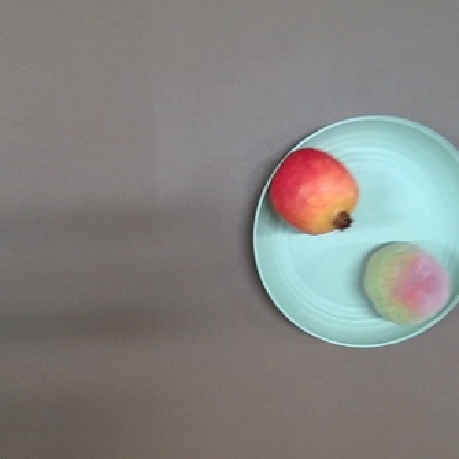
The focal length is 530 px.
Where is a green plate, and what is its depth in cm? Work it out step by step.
Position in the image: (419, 188)
Edges: (369, 117), (369, 345)
Apparent size = 345 - 117 = 228 px
Real size ≈ 22.5 cm
Depth = focal length * real size / apparent size = 530 * 22.5 / 228 = 52.3 cm
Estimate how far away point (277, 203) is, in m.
0.490
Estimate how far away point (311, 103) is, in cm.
51.0
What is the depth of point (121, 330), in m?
0.556
